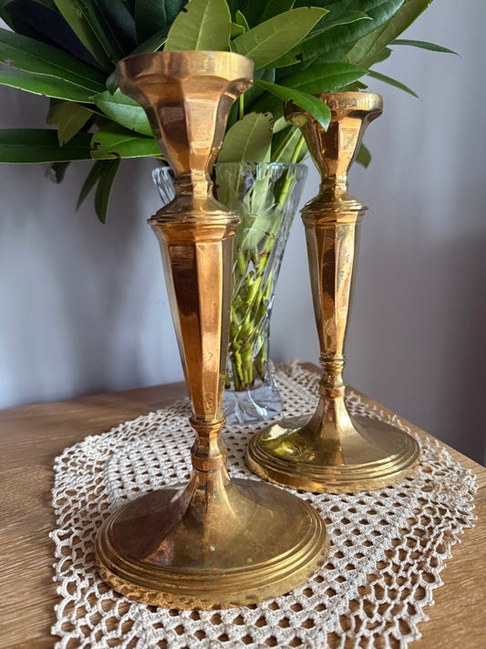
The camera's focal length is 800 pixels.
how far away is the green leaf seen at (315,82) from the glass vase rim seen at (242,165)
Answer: I'd say 70 millimeters.
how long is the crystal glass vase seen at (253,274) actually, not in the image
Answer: Best guess, 182 millimeters.
